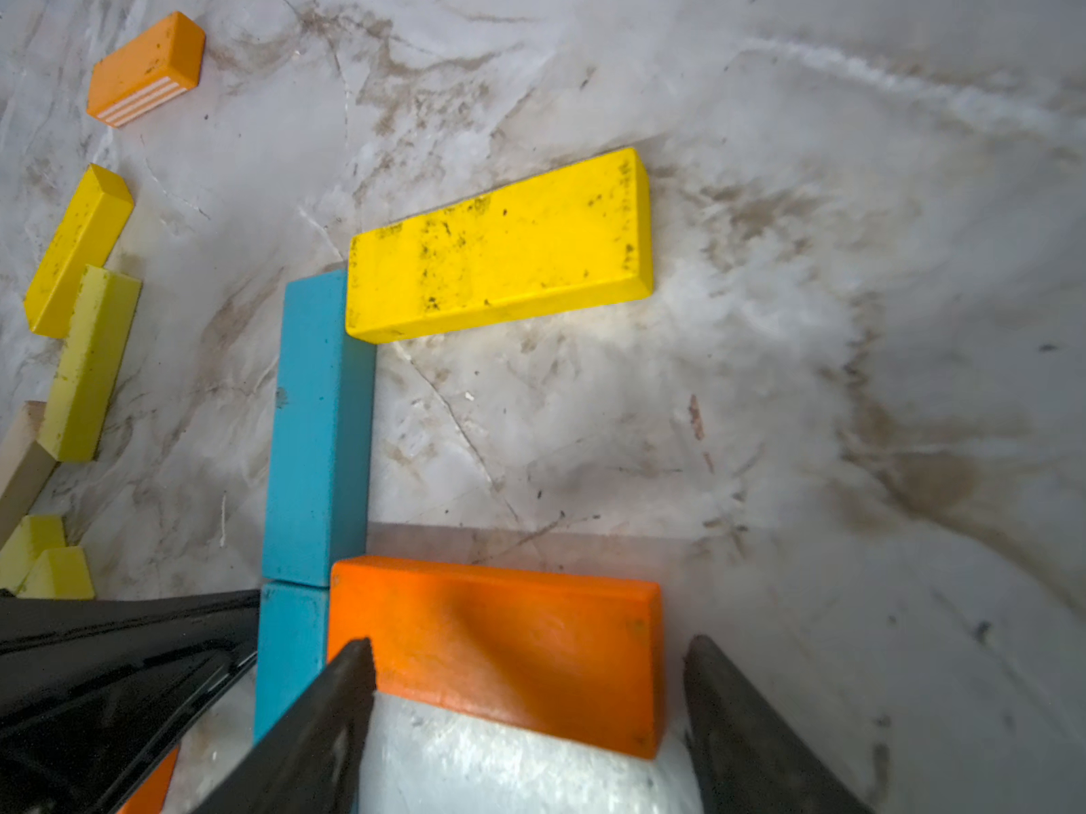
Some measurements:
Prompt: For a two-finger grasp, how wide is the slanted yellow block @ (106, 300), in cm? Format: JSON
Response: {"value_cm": 2.8}

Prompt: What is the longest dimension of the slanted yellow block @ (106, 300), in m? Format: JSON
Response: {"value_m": 0.089}

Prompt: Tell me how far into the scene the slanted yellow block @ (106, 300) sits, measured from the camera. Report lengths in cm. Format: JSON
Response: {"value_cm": 22.0}

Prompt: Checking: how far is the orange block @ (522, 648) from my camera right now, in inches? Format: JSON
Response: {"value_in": 4.0}

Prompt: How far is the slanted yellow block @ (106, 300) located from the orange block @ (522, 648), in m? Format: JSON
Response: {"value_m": 0.255}

